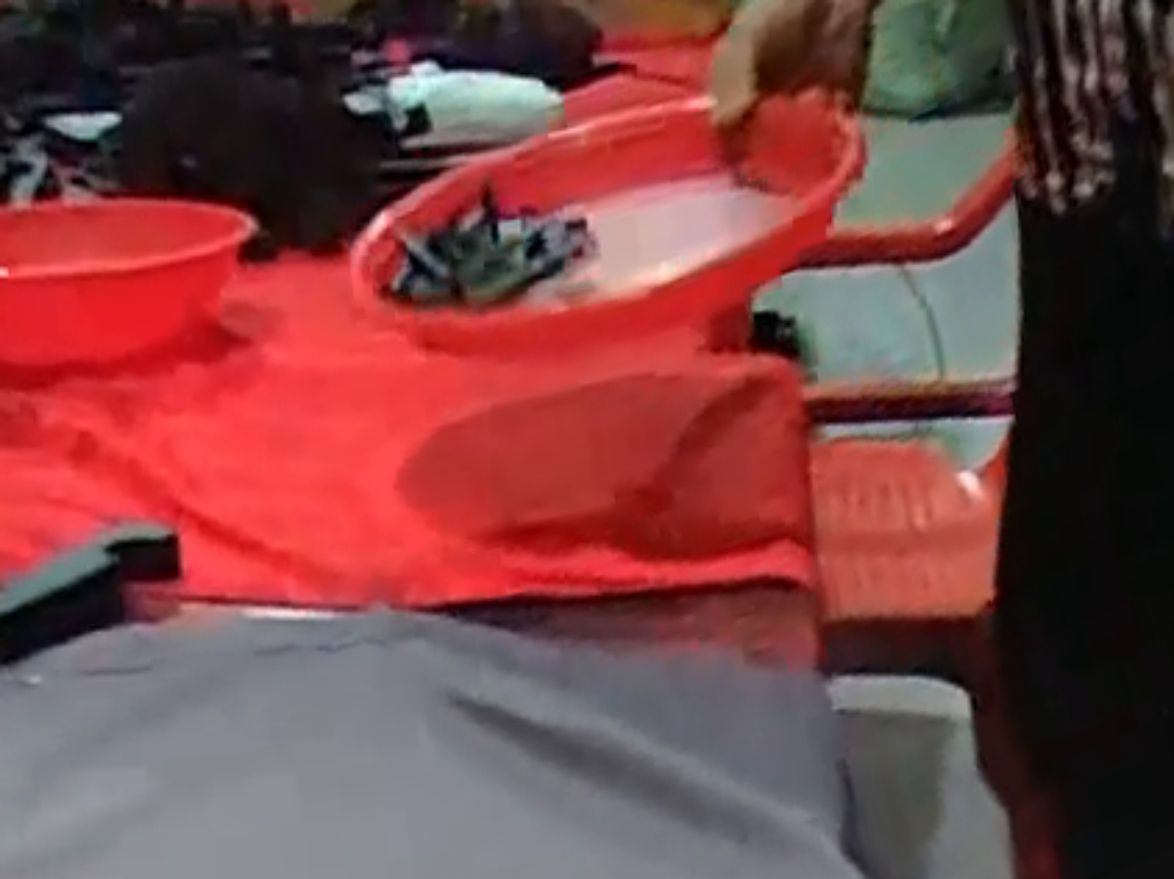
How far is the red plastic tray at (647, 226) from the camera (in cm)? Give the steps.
Opposite edges: (348, 281), (862, 165)
True size: about 26.0 cm
Apparent size = sqrt((862 - 348)^2 + (281 - 165)^2) = 527 px
Focal length: about 1760 px
Depth = focal length * true size / apparent size = 1760 * 26.0 / 527 = 86.8 cm
